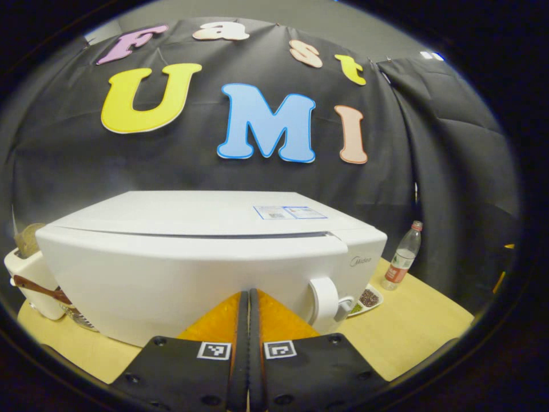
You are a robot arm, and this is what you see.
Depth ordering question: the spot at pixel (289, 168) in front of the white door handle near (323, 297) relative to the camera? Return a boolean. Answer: false
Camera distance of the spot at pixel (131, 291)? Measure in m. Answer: 0.110 m
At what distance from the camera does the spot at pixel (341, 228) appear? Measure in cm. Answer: 19.7 cm
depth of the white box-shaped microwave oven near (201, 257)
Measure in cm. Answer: 12.2 cm
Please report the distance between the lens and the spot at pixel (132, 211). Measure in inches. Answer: 7.4 in
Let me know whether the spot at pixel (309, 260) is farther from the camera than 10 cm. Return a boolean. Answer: true
